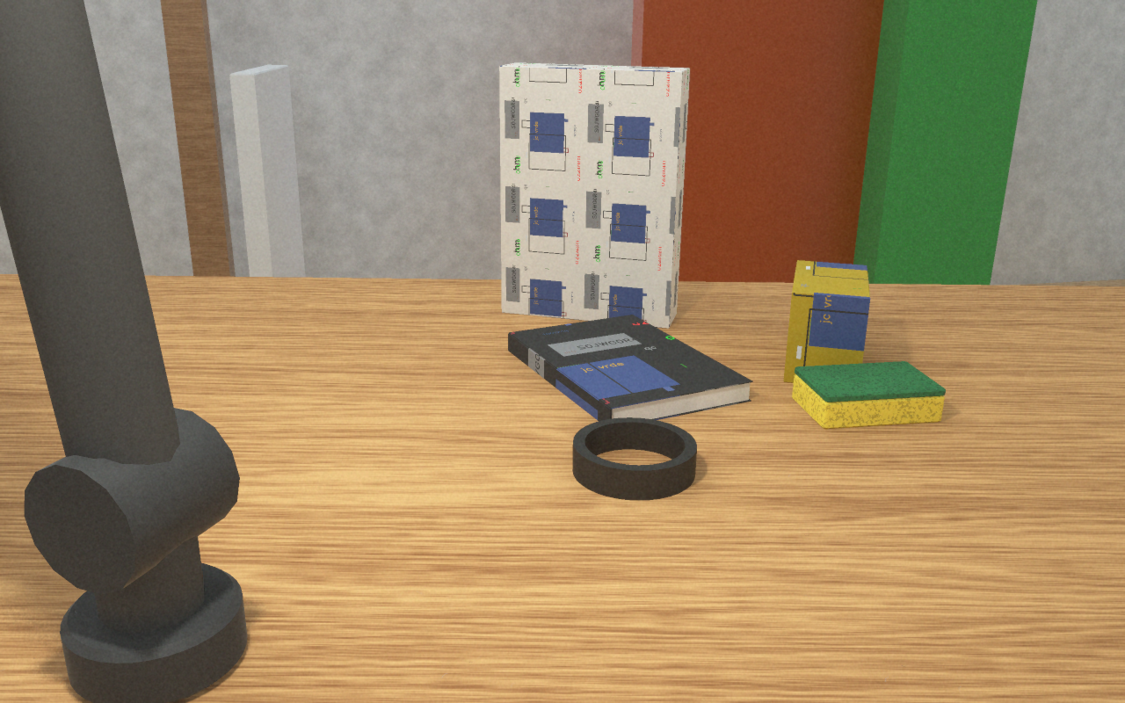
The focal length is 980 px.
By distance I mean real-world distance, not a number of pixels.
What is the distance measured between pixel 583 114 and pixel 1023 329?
1.780 ft

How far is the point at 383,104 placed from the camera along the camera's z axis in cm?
335.7

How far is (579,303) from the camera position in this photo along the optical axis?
1.09m

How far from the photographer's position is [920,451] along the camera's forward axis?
2.599 feet

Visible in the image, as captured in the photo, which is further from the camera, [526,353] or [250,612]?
[526,353]

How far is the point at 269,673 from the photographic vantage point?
1.719 ft

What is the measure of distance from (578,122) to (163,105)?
8.611 ft

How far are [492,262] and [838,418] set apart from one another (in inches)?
112.80

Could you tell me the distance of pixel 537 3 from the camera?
3346 millimetres

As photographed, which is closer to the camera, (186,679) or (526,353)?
(186,679)

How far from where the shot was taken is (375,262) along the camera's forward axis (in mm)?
3536

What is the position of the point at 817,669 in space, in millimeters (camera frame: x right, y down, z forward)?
(139, 173, 533)

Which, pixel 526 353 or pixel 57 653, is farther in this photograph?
pixel 526 353

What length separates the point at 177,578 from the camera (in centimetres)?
50.2

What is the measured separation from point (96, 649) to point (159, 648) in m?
0.03

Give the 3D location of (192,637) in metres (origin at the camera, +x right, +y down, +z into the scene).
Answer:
(-0.187, 0.145, 0.497)

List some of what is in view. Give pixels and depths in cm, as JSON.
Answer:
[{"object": "sponge", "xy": [867, 394], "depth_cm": 82.4}]

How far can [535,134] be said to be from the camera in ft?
3.42
